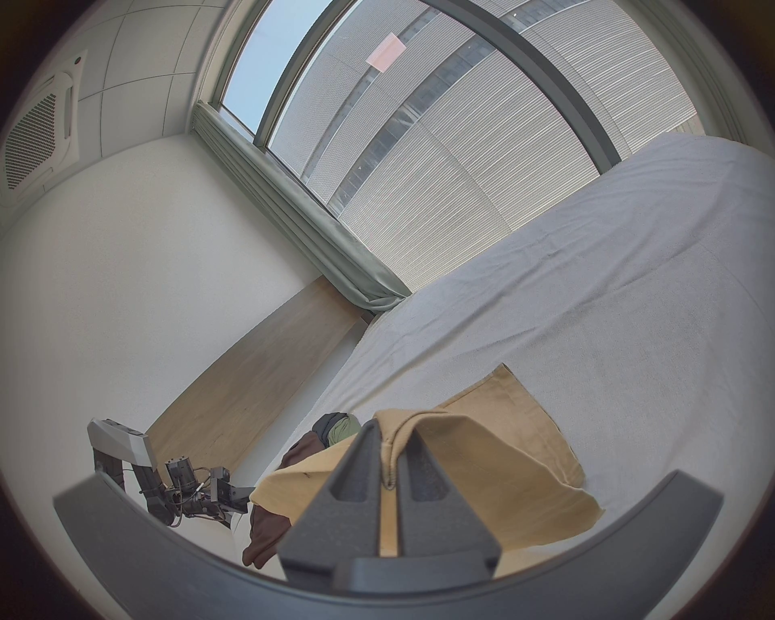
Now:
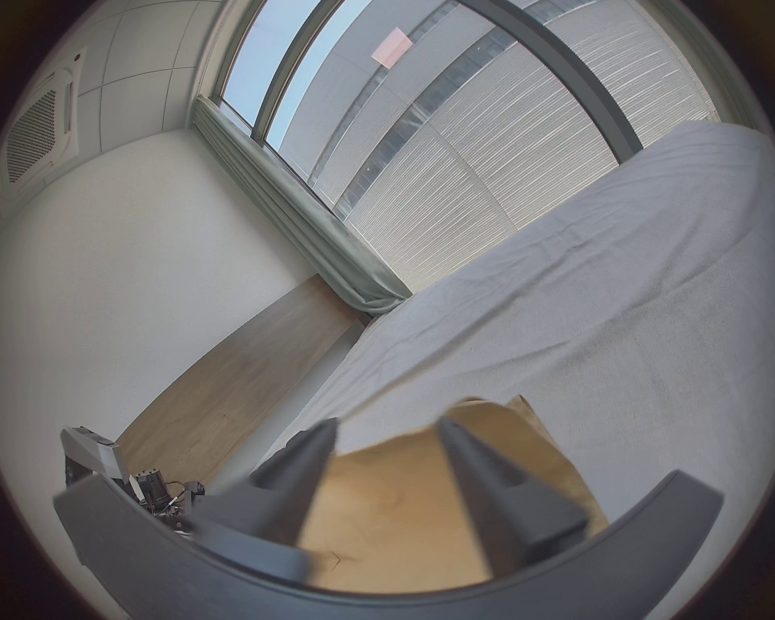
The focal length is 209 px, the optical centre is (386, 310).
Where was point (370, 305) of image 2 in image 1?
[373, 303]
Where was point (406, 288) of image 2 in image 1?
[406, 287]
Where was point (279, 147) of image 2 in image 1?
[281, 154]
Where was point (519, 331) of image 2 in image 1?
[503, 322]
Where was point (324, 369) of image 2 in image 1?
[334, 363]
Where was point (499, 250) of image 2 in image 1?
[489, 253]
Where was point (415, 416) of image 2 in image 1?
[427, 389]
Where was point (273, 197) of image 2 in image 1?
[278, 204]
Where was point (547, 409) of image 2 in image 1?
[521, 371]
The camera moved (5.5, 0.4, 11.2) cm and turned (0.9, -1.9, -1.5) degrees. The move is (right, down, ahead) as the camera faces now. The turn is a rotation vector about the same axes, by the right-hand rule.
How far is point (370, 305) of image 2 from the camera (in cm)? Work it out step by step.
Match in image 1: (373, 303)
Lens distortion: small
Without the rotation = (373, 303) rotated by (-0.9, 1.9, 1.5) degrees = (380, 306)
Parallax in x = 380 - 370 = 10 px
Pixels from centre = 380 - 386 = -6 px
Depth = (focal length * move right - pixels from centre * move ahead) / parallax = (209 * 5.5 - (-6) * 11.2) / 10 = (1149.5 - (-67.2)) / 10 = 1216.7 / 10 = 121.7 cm
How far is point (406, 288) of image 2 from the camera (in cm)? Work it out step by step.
Match in image 1: (406, 287)
Lens distortion: small
Without the rotation = (406, 287) rotated by (-0.9, 1.9, 1.5) degrees = (414, 291)
Parallax in x = 414 - 406 = 8 px, too small to triangulate
Estimated depth ~ 124.8 cm
